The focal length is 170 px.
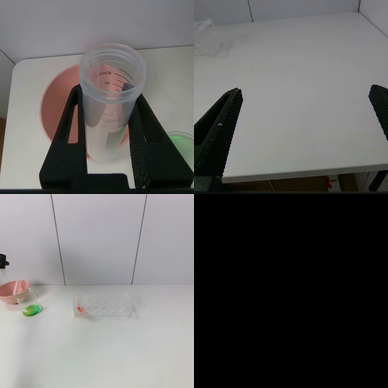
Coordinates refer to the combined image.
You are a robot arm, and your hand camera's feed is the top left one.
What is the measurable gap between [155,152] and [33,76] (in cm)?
34.5

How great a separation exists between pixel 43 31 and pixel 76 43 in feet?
0.227

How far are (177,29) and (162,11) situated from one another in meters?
0.061

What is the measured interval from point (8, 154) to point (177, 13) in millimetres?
387

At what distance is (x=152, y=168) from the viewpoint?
0.068 metres

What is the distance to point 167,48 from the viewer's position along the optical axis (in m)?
0.367

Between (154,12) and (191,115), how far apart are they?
193 mm

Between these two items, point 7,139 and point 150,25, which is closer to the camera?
point 150,25

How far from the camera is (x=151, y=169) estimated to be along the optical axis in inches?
2.67

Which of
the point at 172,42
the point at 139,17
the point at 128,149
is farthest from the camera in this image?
the point at 172,42

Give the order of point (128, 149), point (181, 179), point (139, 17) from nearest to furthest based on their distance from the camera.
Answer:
1. point (181, 179)
2. point (139, 17)
3. point (128, 149)

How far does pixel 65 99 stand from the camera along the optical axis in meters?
0.316

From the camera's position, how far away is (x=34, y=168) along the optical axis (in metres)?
0.318

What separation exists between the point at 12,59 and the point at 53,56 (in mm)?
92

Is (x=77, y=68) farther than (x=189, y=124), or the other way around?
(x=189, y=124)

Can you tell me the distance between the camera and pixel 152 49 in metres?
0.369

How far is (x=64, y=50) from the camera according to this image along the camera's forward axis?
1.177 feet

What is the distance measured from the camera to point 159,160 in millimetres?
71

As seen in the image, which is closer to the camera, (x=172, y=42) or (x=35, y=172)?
(x=35, y=172)

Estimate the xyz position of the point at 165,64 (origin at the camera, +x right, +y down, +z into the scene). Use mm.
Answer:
(140, -66, 358)

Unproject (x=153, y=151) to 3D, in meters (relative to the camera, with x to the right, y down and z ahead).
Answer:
(0.024, 0.023, 0.075)

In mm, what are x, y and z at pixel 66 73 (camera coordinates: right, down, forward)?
(-51, -39, 286)

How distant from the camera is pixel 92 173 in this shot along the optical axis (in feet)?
1.009
